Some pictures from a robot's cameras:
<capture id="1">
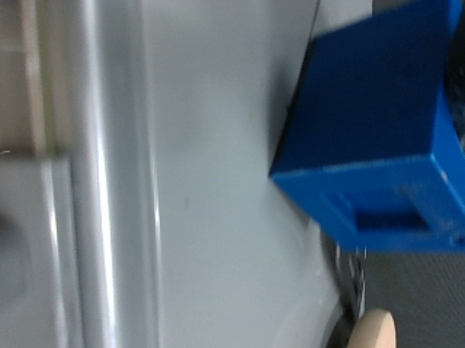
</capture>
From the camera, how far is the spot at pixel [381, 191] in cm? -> 10.7cm
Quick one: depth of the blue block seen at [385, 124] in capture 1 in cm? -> 9.6cm
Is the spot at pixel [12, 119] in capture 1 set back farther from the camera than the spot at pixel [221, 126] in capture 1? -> No
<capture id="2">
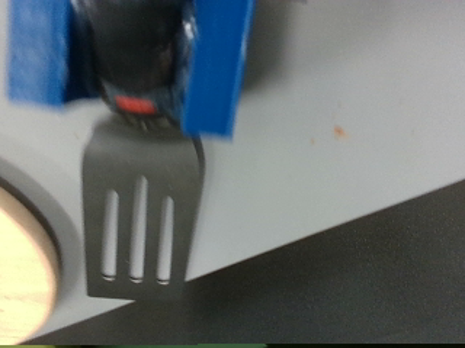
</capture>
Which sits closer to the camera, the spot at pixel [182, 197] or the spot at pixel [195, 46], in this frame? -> The spot at pixel [195, 46]
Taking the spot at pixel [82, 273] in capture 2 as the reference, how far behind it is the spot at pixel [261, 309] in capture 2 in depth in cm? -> 10.5cm
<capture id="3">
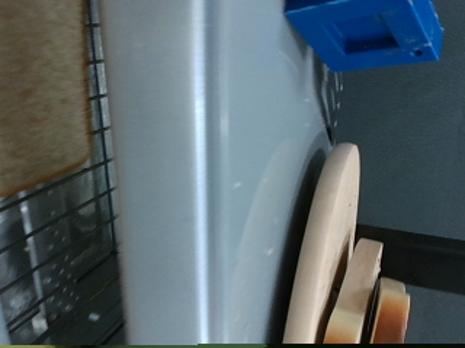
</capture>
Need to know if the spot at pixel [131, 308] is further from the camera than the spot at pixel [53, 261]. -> No
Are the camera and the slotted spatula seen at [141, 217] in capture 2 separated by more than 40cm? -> No
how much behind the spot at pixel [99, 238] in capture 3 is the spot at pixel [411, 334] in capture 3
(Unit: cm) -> 12.6cm
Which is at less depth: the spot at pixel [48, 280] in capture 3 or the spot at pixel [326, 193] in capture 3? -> The spot at pixel [326, 193] in capture 3
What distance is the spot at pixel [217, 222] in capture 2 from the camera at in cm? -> 18.1cm
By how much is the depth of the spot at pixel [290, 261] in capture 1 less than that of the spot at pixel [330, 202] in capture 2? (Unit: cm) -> 4.7cm
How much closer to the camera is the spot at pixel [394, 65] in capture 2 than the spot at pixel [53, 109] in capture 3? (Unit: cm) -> 4.2cm
